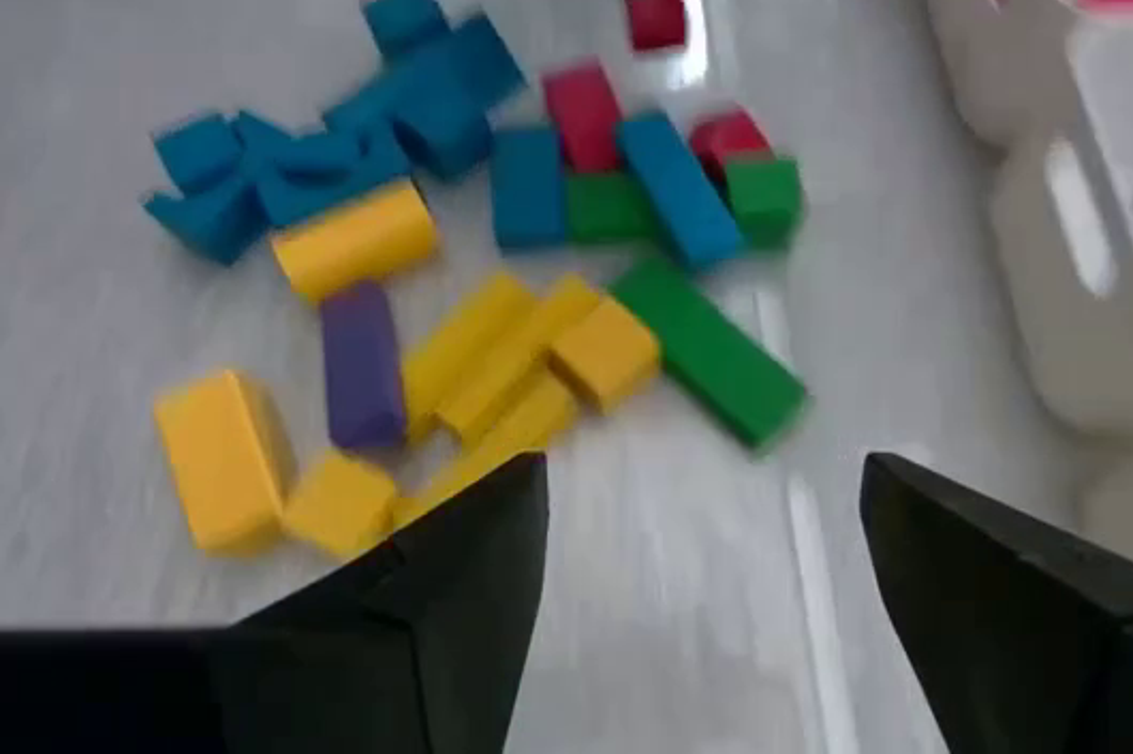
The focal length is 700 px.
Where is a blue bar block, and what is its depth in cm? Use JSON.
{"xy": [697, 218], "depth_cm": 27.5}
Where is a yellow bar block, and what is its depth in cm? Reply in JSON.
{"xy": [368, 238], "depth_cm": 27.3}
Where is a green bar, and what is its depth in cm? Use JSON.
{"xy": [721, 366], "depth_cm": 26.5}
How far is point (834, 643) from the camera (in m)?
0.24
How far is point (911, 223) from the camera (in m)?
0.31
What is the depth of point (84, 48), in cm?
35.5
